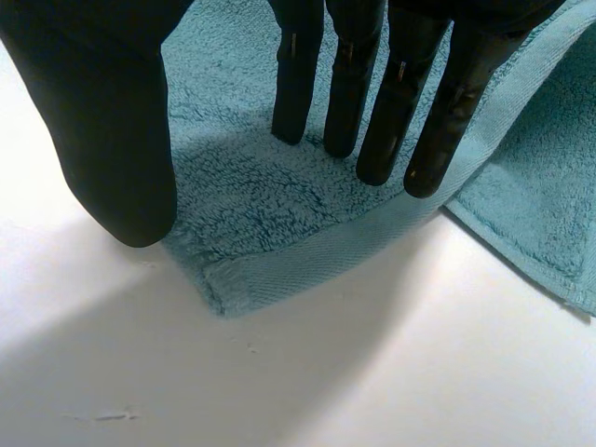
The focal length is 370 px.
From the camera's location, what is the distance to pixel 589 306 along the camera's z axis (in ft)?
0.515
